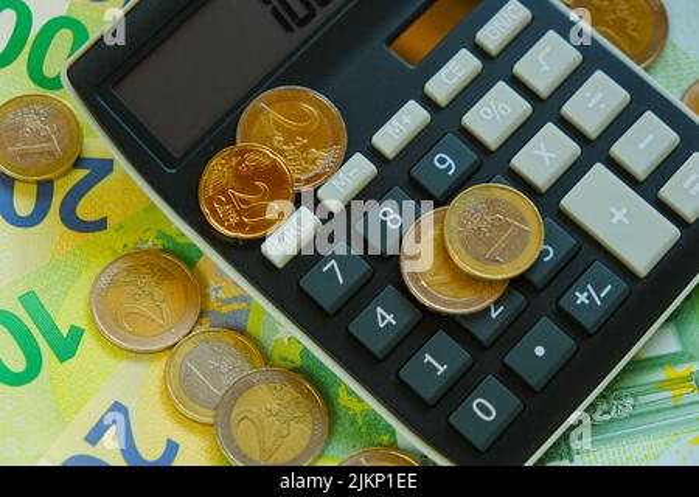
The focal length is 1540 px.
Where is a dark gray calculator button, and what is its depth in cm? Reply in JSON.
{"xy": [435, 368], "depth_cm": 34.0}
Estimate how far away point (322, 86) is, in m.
0.361
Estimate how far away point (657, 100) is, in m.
0.360
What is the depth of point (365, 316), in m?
0.343
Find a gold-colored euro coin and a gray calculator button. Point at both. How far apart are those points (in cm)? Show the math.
Gold-colored euro coin: pixel (272, 420), depth ≈ 35.5 cm
Gray calculator button: pixel (620, 221), depth ≈ 34.9 cm
Difference across the image ≈ 9.1 cm
Depth difference = 35.5 - 34.9 = 0.6 cm
Total distance = √(difference across the image² + depth difference²) = √(9.1² + 0.6²) = 9.1 cm
